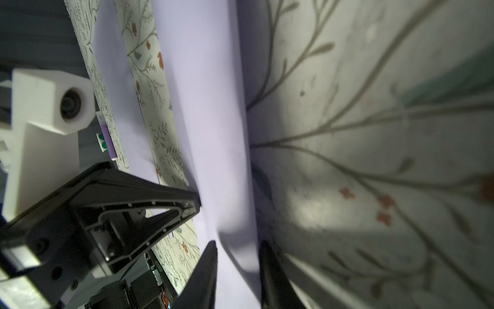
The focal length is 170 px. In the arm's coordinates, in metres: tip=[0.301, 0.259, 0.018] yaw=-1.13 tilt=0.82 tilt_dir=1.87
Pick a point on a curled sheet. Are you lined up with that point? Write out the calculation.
Curled sheet: at (206, 50)
Spot straight below the gripper: (249, 243)
Error right in the picture: about -0.020 m
Error up in the picture: about 0.093 m
Picture right, in the arm's axes = (cos(yaw), sin(yaw)) = (cos(-1.13), sin(-1.13)) = (0.427, -0.904)
Picture up, in the arm's axes = (-sin(yaw), cos(yaw)) = (0.904, 0.427)
Move = error right * picture right + error up * picture up = -0.020 * (0.427, -0.904) + 0.093 * (0.904, 0.427) = (0.076, 0.058) m
Goal = tip + move = (0.301, 0.259) + (0.076, 0.058) = (0.377, 0.317) m
Length of the move = sqrt(0.076^2 + 0.058^2) = 0.096 m
Lined up (within 0.02 m)? 0.096 >= 0.02, so no
